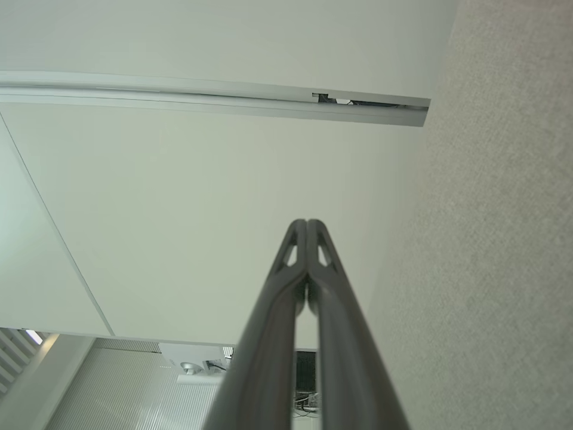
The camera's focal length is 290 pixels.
How far is the point at (148,334) from where the picture was taken? A rough figure will do. Reply in plain English.
The point at (148,334) lies at roughly 125 centimeters from the camera.
Could you estimate how far the point at (509,281) is from the camera? A rough figure will do. Reply in plain English.
Looking through the camera, the point at (509,281) is about 18 centimeters away.
what's the real distance the point at (148,334) to the point at (91,291)
A rough figure will do. Reply in plain English.
The segment joining the point at (148,334) and the point at (91,291) has a length of 29 centimeters.
Depth estimate for the point at (77,230), please. A rough figure will do. Reply in plain English.
From where the picture was taken, the point at (77,230) is about 95 centimeters away.
